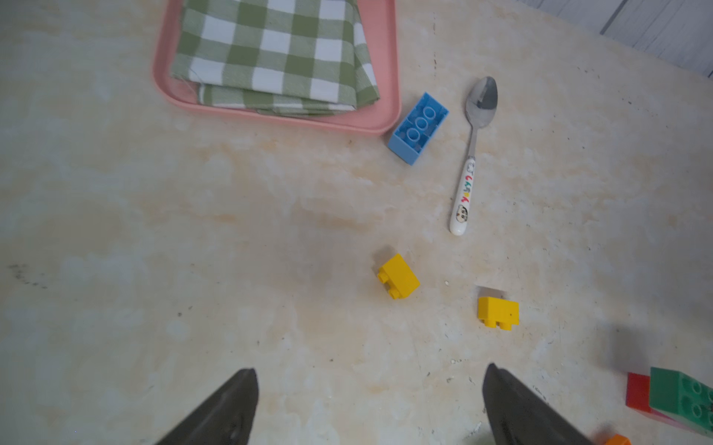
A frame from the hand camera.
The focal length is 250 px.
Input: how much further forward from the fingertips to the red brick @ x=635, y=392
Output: That'd be 12.4 centimeters.
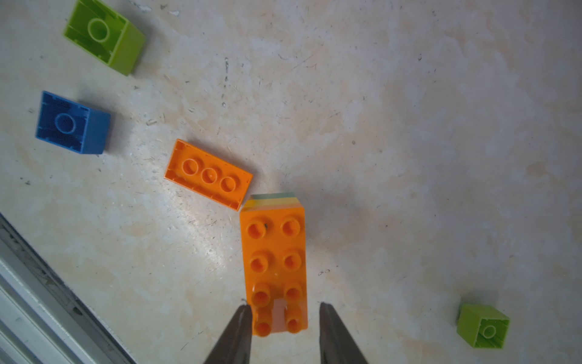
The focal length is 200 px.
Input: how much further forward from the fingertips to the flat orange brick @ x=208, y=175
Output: That'd be 9.9 centimeters.
